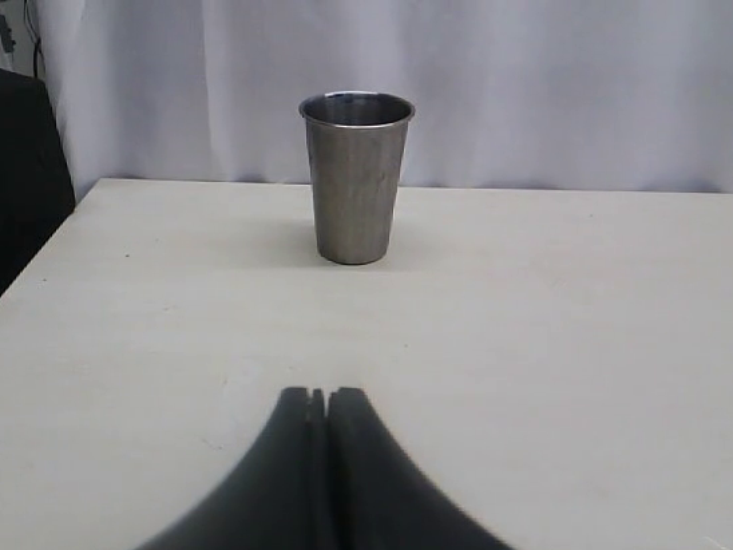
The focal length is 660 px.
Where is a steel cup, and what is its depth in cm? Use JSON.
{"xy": [356, 175], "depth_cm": 49.8}
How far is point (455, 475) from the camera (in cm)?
36.0
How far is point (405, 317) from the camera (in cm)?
48.8
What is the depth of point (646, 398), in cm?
41.6
